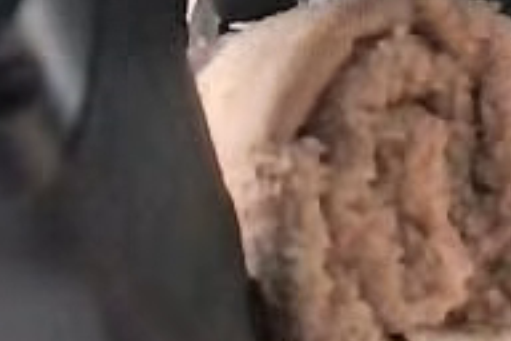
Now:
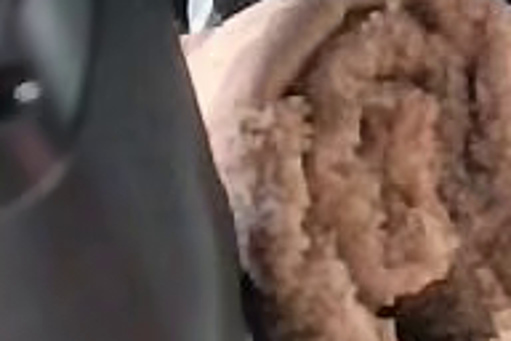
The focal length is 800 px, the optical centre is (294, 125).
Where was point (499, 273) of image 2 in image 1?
moved
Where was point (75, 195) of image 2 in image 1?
on the gripper
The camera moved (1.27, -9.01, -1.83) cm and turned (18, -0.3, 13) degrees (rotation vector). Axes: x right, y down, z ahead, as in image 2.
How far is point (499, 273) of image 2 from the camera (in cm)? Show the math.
In image 1: it moved, so can't triangulate
Depth ≈ 11.2 cm
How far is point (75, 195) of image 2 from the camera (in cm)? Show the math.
In image 1: it moves with the camera, so can't triangulate
Depth ≈ 6.5 cm
